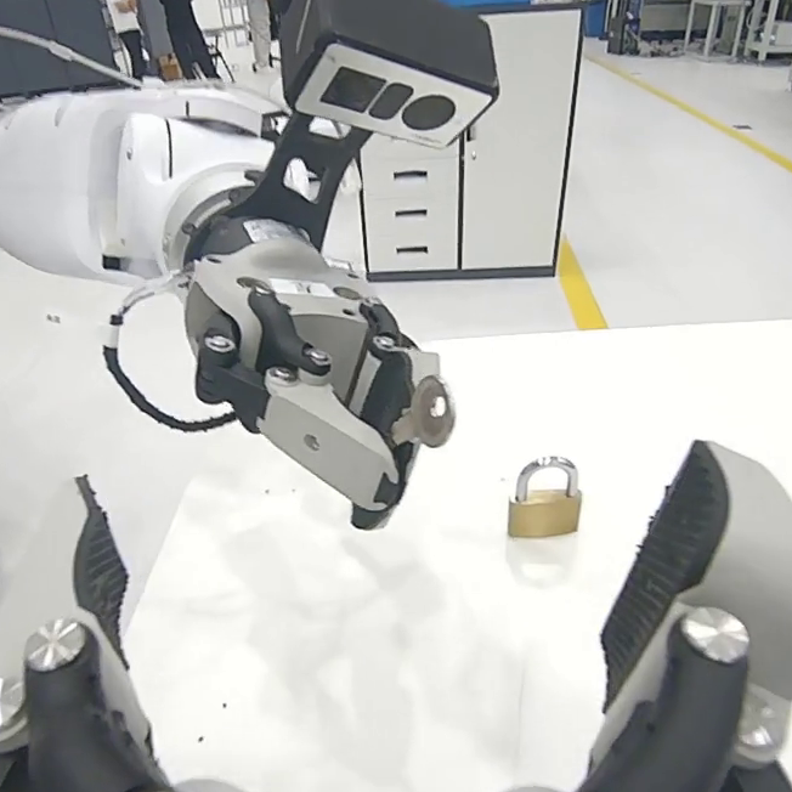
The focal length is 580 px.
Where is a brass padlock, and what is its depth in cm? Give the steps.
Location: (541, 514)
Edges: (514, 497), (581, 497)
Size in pixels = 581 − 514 = 67 px
Actual size ≈ 4.0 cm
Depth = focal length × actual size ÷ size in pixels = 580 × 4.0 ÷ 67 = 34.6 cm
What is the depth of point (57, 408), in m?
1.93
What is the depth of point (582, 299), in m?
2.19
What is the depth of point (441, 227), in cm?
222.3
